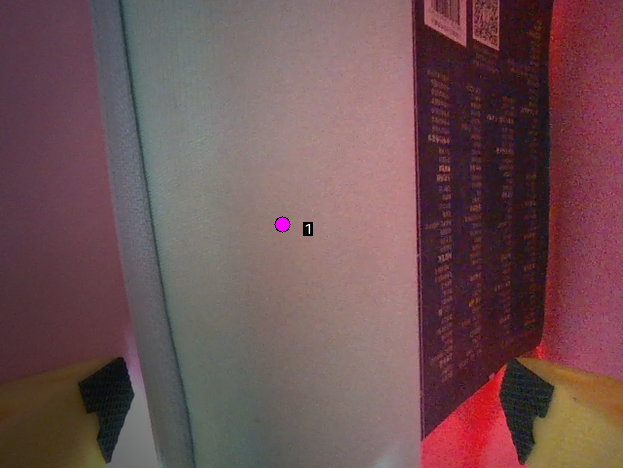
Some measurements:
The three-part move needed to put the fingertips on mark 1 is 0.8cm to the left, 3.5cm up and 1.2cm forward.
